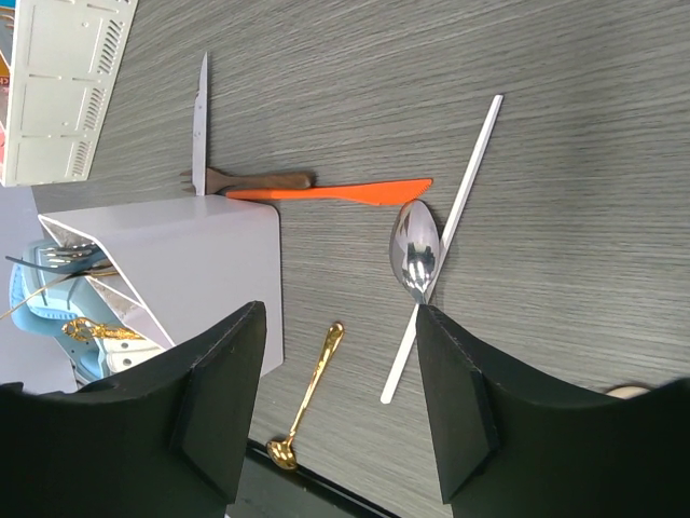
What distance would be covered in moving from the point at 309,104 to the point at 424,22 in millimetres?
93

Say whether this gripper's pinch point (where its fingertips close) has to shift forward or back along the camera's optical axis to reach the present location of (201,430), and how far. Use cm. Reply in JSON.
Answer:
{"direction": "back", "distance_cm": 6.5}

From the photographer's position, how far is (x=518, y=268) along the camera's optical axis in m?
0.223

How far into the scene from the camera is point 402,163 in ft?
0.824

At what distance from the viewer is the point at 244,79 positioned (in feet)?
1.041

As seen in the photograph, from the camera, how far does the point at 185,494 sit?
0.079 m

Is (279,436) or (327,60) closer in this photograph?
(327,60)

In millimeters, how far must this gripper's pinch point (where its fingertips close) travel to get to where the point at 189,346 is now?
61

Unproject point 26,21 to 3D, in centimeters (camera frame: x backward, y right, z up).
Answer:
(-34.2, -26.1, 19.3)

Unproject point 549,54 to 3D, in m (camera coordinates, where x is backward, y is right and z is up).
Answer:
(-0.191, 0.092, 0.093)

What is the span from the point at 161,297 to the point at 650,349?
0.863ft

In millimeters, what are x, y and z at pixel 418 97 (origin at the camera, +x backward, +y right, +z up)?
(-235, 40, 90)

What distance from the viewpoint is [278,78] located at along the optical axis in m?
0.296

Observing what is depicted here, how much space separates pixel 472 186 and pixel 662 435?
20.1cm

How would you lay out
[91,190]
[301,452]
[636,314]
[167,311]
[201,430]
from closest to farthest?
[201,430] → [636,314] → [167,311] → [301,452] → [91,190]

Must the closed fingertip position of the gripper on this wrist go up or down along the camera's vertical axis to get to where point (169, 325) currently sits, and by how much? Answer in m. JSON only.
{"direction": "down", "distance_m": 0.024}

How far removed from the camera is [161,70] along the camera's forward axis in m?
0.382

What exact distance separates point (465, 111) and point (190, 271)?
19.1 centimetres

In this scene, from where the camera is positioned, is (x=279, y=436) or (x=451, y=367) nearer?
(x=451, y=367)

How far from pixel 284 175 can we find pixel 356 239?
7.3cm

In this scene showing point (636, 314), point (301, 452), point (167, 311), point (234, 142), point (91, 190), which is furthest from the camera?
point (91, 190)

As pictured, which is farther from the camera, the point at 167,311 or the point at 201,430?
the point at 167,311

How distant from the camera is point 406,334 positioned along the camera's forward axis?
27.5 centimetres

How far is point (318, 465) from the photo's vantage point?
0.374 meters

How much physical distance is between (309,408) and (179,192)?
9.38 inches

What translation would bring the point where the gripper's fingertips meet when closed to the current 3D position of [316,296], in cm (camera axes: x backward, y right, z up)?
(-17.5, -2.0, -1.1)

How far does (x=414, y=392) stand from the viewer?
0.939 feet
